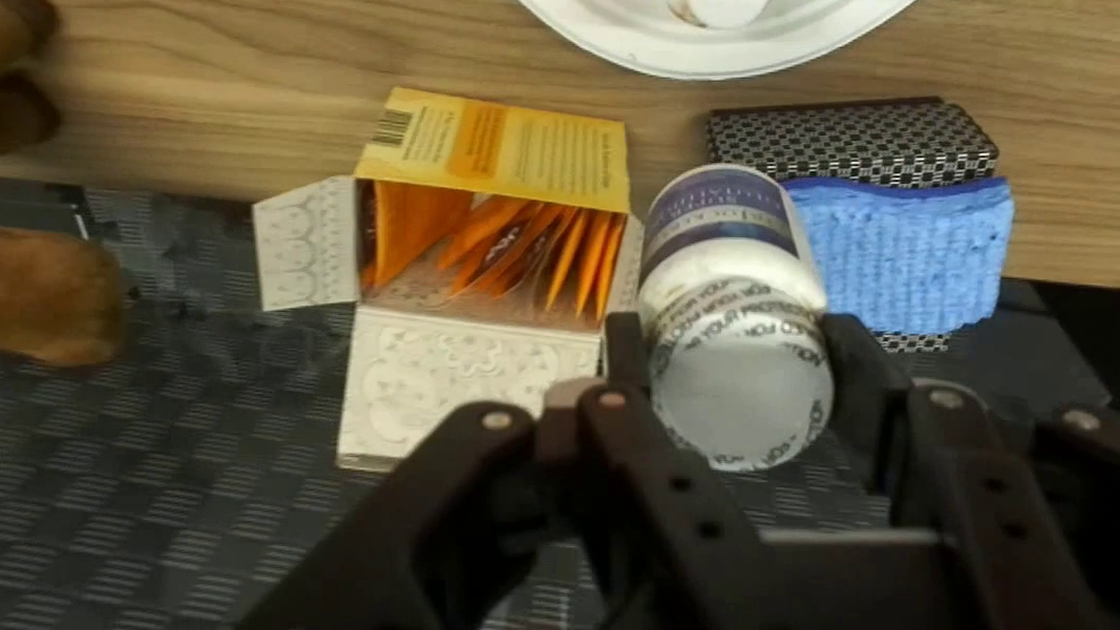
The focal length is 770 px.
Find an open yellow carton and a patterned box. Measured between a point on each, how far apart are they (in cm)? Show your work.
Open yellow carton: at (498, 148), depth ≈ 33.2 cm
Patterned box: at (847, 142), depth ≈ 32.7 cm
Difference across the image ≈ 14.9 cm
Depth difference = 33.2 − 32.7 = 0.5 cm
Distance = √(difference across the image² + depth difference²) = √(14.9² + 0.5²) = 14.9 cm
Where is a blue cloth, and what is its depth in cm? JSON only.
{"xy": [896, 257], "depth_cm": 31.6}
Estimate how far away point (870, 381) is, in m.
0.139
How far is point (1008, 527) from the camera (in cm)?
8.9
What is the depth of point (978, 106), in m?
0.367
